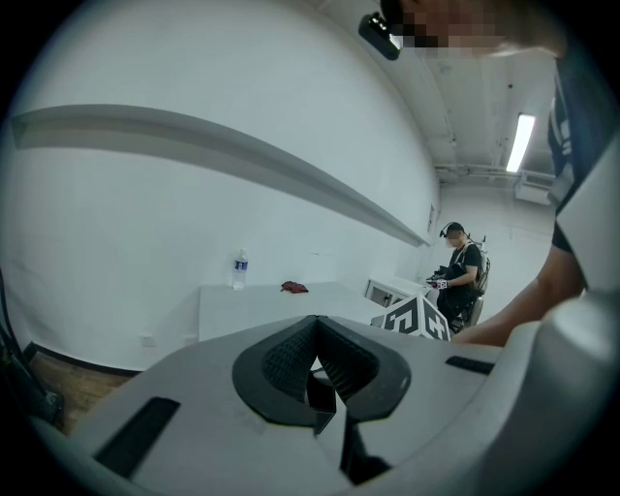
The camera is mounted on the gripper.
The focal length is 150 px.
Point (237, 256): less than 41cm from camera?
no

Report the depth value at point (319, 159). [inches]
roughly 26.7in

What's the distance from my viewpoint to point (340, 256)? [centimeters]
roughly 107.8cm

